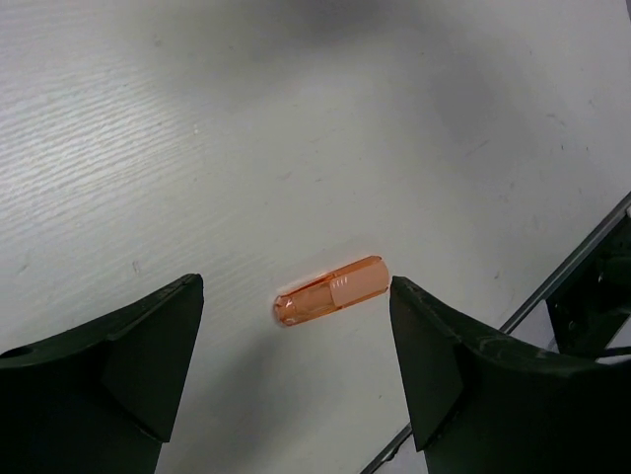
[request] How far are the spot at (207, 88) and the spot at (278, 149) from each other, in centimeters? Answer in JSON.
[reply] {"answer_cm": 5.4}
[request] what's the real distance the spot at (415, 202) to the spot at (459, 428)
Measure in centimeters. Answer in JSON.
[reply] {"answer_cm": 23.7}
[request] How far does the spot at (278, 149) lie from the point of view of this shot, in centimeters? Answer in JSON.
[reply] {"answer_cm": 24.4}
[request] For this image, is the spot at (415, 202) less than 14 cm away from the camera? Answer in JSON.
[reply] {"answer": false}
